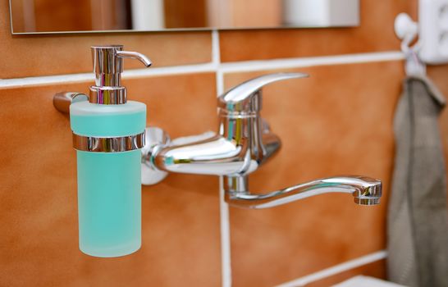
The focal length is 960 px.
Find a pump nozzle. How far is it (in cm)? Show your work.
Location: (111, 73)
Opposite edges: (102, 103), (119, 45)
Apparent span = sqrt((119 - 102)**2 + (103 - 45)**2) = 60 px
Real span ~ 5.3 cm
Distance from the camera = focal length * real span / apparent span = 960 * 5.3 / 60 = 84.8 cm
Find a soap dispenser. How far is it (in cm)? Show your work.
Location: (109, 158)
Opposite edges: (109, 45), (109, 257)
Apparent span = 257 - 45 = 212 px
Real span ~ 18.3 cm
Distance from the camera = focal length * real span / apparent span = 960 * 18.3 / 212 = 82.9 cm
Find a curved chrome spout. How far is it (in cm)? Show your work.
Location: (304, 191)
Opposite edges: (226, 196), (380, 188)
Apparent span = sqrt((380 - 226)**2 + (196 - 188)**2) = 154 px
Real span ~ 15.2 cm
Distance from the camera = focal length * real span / apparent span = 960 * 15.2 / 154 = 94.8 cm
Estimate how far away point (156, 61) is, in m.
0.97
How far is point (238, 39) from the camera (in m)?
1.03
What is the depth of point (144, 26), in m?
0.95
